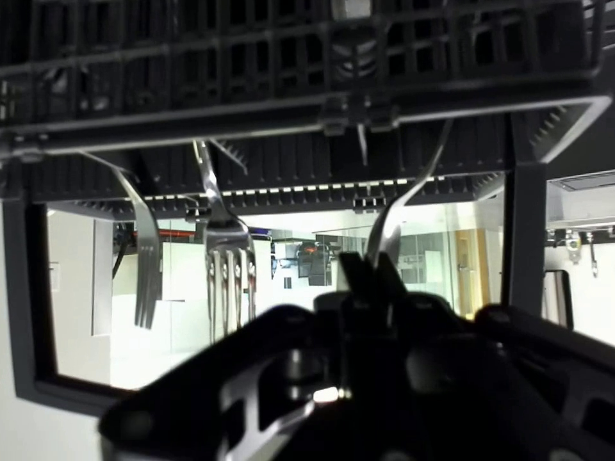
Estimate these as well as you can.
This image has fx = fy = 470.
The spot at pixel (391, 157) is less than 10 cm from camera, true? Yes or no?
no
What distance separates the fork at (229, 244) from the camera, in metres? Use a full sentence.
Relative to the camera, the fork at (229, 244) sits at a depth of 0.212 m.
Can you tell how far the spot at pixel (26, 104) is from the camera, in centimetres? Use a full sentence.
The z-distance from the camera to the spot at pixel (26, 104) is 13.4 cm.
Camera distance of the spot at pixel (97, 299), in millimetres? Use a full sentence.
The camera is separated from the spot at pixel (97, 299) by 2030 mm.
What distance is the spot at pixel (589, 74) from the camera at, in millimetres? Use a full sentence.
From the lens, the spot at pixel (589, 74) is about 114 mm away.
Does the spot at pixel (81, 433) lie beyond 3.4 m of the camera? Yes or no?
no
